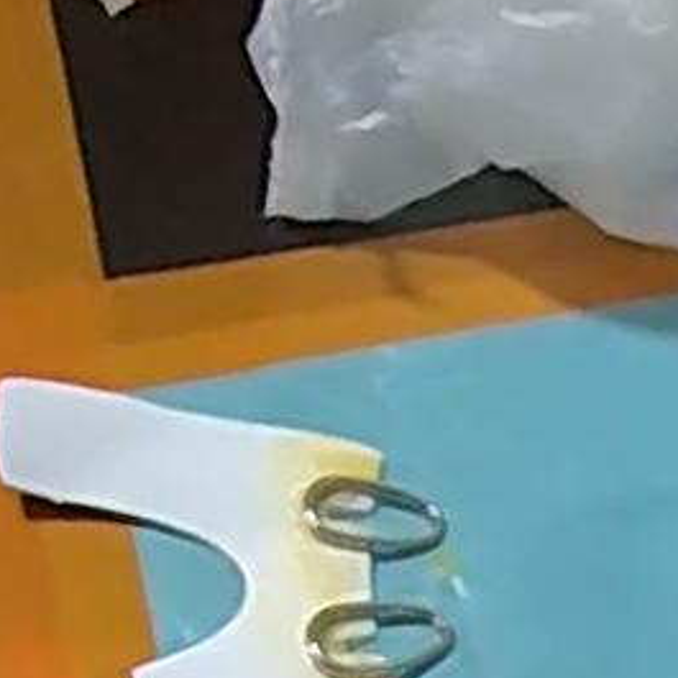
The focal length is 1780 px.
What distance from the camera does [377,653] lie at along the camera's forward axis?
0.409 meters

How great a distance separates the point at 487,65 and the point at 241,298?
3.84 inches

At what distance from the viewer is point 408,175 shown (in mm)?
502

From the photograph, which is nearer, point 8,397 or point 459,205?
point 8,397

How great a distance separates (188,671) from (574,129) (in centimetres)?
17.2

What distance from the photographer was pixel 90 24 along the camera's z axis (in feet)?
1.938

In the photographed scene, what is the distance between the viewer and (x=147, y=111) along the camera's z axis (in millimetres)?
611

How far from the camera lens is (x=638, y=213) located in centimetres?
48.4

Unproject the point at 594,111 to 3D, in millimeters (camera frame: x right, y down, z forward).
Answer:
(66, -59, 458)

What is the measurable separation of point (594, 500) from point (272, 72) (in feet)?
0.479

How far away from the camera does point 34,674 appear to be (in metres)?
0.409

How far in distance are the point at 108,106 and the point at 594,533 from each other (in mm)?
254

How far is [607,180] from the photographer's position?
0.479m

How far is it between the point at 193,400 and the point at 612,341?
11.2 cm

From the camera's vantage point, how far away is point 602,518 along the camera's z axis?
1.430ft

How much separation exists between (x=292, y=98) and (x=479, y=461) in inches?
4.43

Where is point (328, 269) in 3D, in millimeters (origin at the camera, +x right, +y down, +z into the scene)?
(-3, -19, 501)

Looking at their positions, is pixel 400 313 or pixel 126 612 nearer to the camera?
pixel 126 612

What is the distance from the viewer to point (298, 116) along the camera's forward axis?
19.10 inches

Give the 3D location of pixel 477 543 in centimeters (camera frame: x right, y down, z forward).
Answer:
(3.4, 5.0, 43.1)
